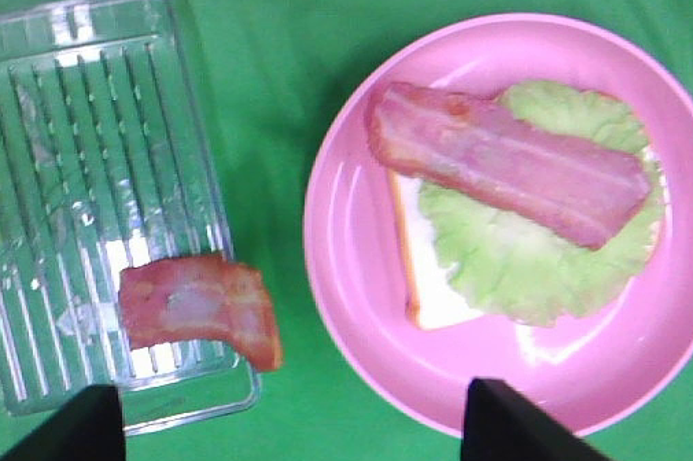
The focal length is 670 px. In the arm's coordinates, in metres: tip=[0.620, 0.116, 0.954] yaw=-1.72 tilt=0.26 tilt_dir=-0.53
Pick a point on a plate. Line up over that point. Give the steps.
Plate: at (590, 369)
Going straight down, the gripper lands at: (246, 287)
Offset right in the image ≈ 0.182 m
Offset up in the image ≈ -0.054 m
Image right, in the arm's axes = (cos(yaw), sin(yaw)) = (cos(-1.72), sin(-1.72)) = (-0.149, -0.989)
Image up, in the arm's axes = (-sin(yaw), cos(yaw)) = (0.989, -0.149)
Move = offset right * image right + offset up * image up = 0.182 * (-0.149, -0.989) + (-0.054) * (0.989, -0.149) = (-0.081, -0.172) m
Target = tip + move = (0.620, 0.116) + (-0.081, -0.172) = (0.539, -0.056) m
Distance to move = sqrt((-0.081)^2 + (-0.172)^2) = 0.190 m
Lined up before moving (within 0.02 m)? 0.190 >= 0.02, so no
